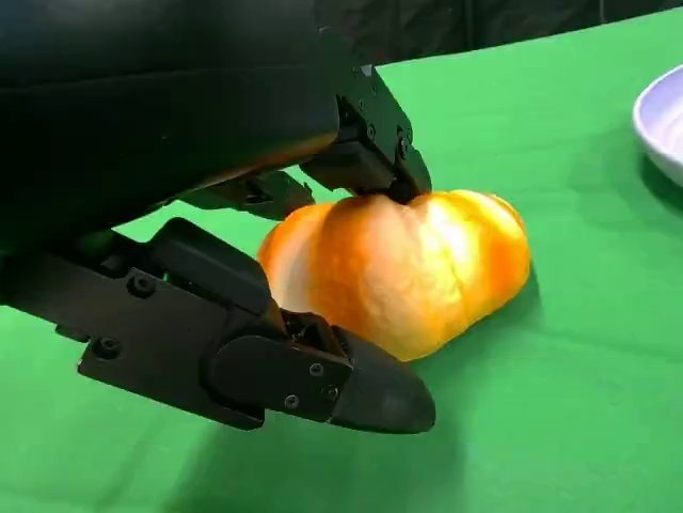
[request] How far does the spot at pixel (x=156, y=413) lie from the point of view of this shot, in millimeters? Tell me briefly.
[reply] Depth: 160 millimetres.
[request] What's the range from the camera to the spot at pixel (x=332, y=294), in millimeters? Tell me briefly.
[reply] 132 millimetres from the camera.
[request] how far is the spot at pixel (x=428, y=310) from the spot at pixel (x=156, y=413) in real life
Give it in millimeters. Tell me briefly.
[reply] Around 112 millimetres, point to point.
[request] What's the depth of the spot at pixel (x=396, y=49) in this frame, in millimeters? Tell me briefly.
[reply] About 937 millimetres from the camera.
[request] Using depth, how far is the spot at pixel (x=396, y=49) from the spot at pixel (x=652, y=122), in millimeters? Tell me briefly.
[reply] About 825 millimetres.
[request] Is the spot at pixel (x=409, y=475) at less than 220 millimetres from the camera?
[reply] Yes.
